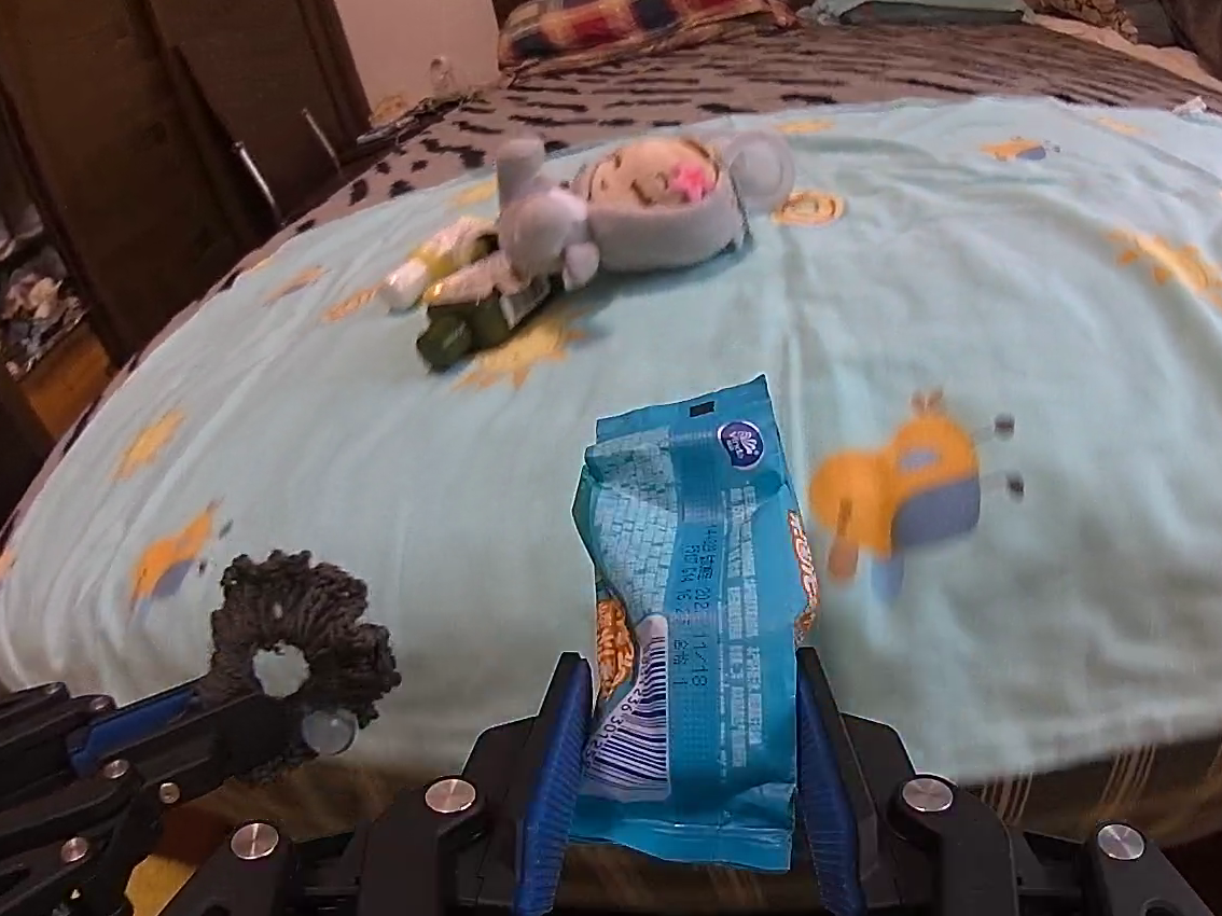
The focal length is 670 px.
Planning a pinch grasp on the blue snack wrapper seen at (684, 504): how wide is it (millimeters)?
approximately 39 mm

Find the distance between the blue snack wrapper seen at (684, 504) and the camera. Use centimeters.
approximately 13.1 cm

